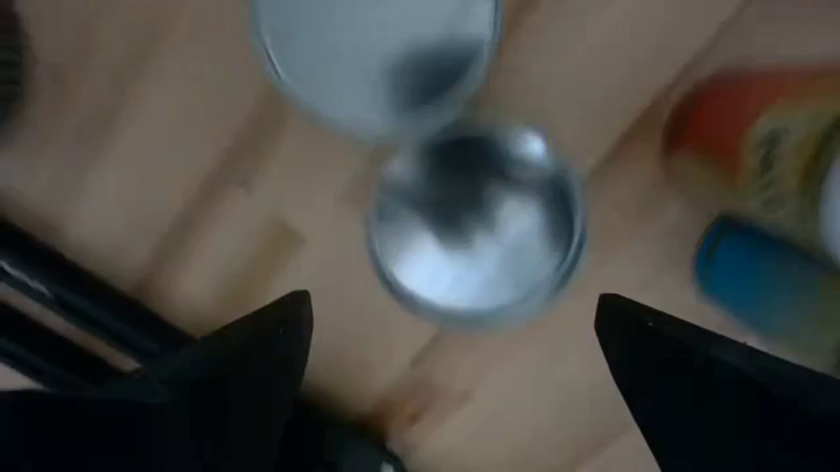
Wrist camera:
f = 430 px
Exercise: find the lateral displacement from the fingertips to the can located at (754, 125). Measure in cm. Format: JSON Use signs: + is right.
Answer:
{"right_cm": 11.0}
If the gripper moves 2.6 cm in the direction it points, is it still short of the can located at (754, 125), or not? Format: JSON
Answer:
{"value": true}
